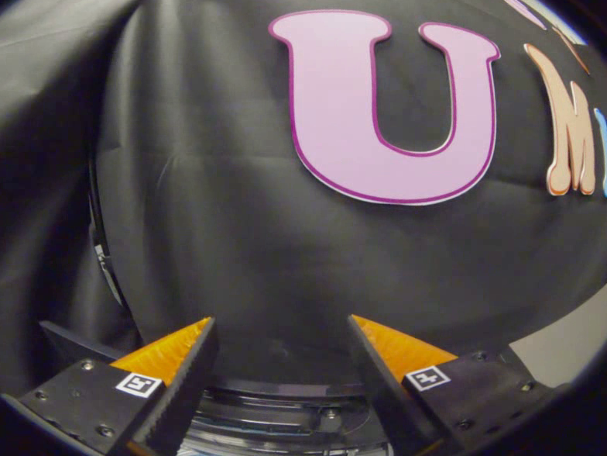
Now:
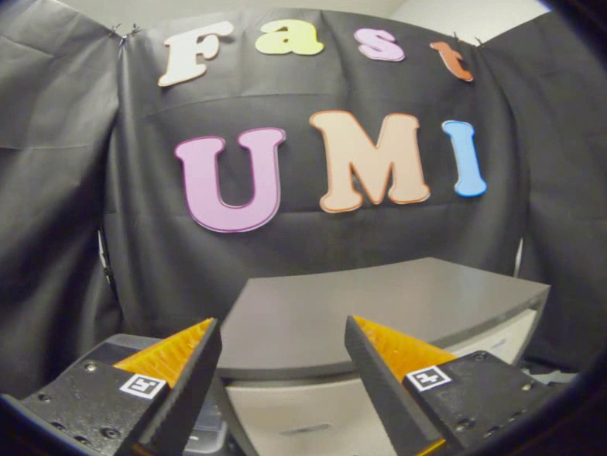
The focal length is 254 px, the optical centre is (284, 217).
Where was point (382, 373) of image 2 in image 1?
on the gripper
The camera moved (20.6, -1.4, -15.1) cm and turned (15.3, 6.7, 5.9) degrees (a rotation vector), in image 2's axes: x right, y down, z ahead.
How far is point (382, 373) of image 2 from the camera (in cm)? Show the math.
In image 1: it moves with the camera, so can't triangulate
Estimated depth ≈ 8.1 cm
